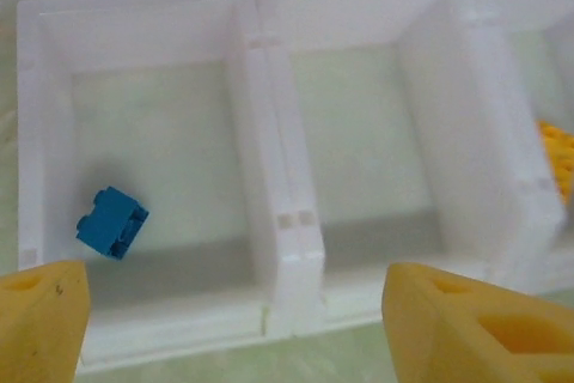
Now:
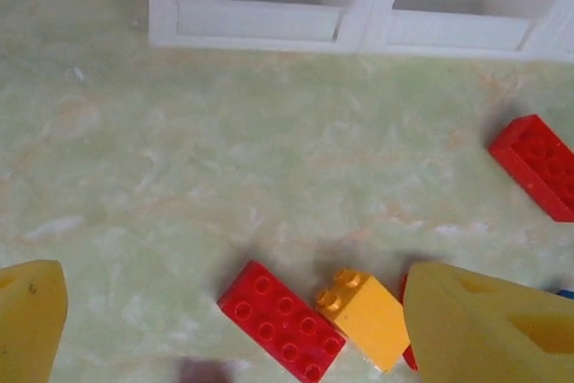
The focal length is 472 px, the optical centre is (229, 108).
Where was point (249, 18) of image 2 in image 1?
[160, 335]
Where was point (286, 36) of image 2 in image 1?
[207, 341]
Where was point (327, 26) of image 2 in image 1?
[251, 324]
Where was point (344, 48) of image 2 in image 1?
[277, 337]
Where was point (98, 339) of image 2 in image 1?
out of view
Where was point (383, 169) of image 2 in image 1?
out of view
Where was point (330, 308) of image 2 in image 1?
out of view
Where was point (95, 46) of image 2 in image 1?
hidden
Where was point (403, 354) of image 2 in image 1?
out of view
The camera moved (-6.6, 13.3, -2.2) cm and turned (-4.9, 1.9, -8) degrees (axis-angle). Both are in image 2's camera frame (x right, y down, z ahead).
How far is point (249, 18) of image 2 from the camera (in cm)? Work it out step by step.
Same point in image 1: (160, 335)
Lens distortion: small
Corrected for the turn = (160, 335) rotated by (4.9, -1.9, 8) degrees = (119, 276)
Parallax in y = 276 - 18 = 258 px
Pixels from centre = 276 - 108 = 168 px
Depth = (focal length * move down - pixels from centre * move ahead) / parallax = (472 * 13.3 - 168 * (-2.2)) / 258 = (6277.6 - (-369.6)) / 258 = 6647.2 / 258 = 25.8 cm
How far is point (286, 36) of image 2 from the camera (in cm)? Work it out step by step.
Same point in image 1: (207, 341)
Lens distortion: small
Corrected for the turn = (207, 341) rotated by (4.9, -1.9, 8) degrees = (164, 287)
Parallax in y = 287 - 36 = 251 px
Pixels from centre = 287 - 108 = 179 px
Depth = (focal length * move down - pixels from centre * move ahead) / parallax = (472 * 13.3 - 179 * (-2.2)) / 251 = (6277.6 - (-393.8)) / 251 = 6671.4 / 251 = 26.6 cm
